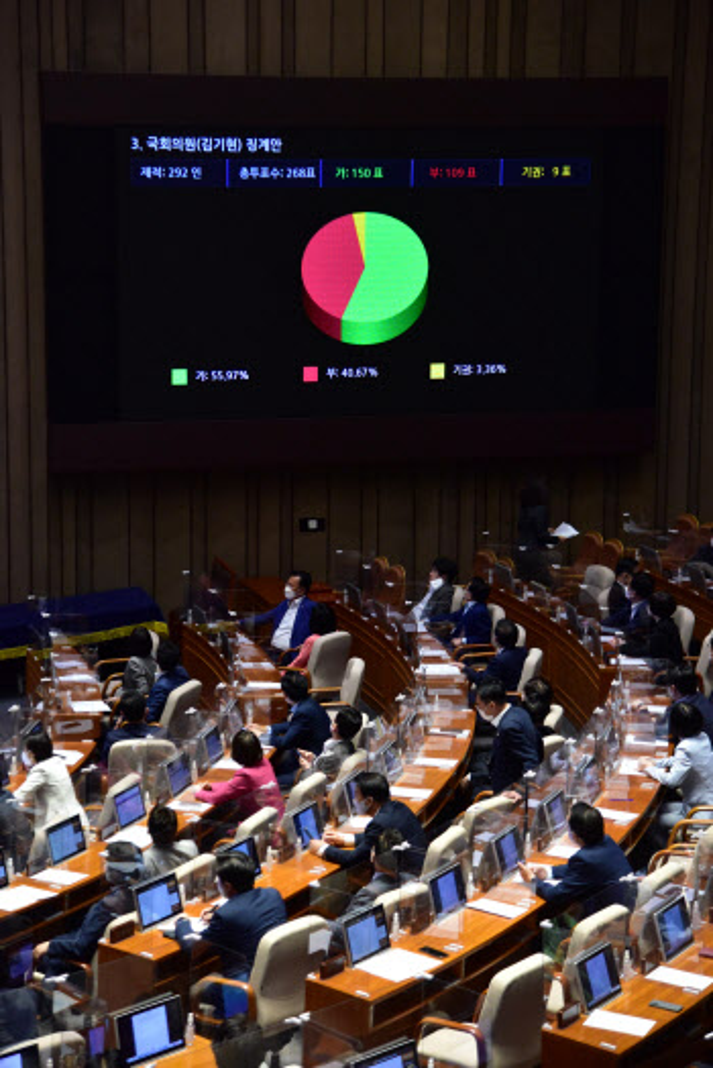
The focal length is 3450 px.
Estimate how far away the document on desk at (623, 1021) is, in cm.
1265.6
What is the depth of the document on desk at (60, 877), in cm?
1607.8
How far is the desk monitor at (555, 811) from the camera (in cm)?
1673.4
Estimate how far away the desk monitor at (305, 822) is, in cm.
1650.0
